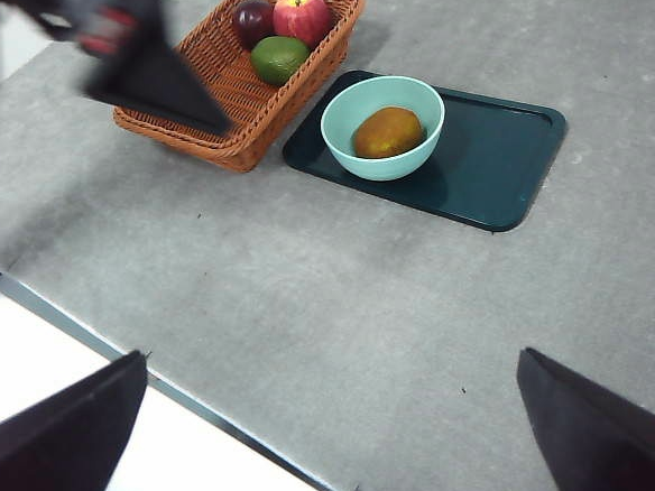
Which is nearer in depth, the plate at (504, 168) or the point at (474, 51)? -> The plate at (504, 168) is nearer.
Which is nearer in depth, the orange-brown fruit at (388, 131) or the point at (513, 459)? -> The point at (513, 459) is nearer.
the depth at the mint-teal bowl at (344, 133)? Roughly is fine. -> 53 centimeters.
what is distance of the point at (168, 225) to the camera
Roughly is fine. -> 54 centimeters, roughly.
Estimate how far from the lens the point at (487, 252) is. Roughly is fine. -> The camera is 45 centimeters from the point at (487, 252).
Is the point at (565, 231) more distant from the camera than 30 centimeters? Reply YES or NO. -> YES
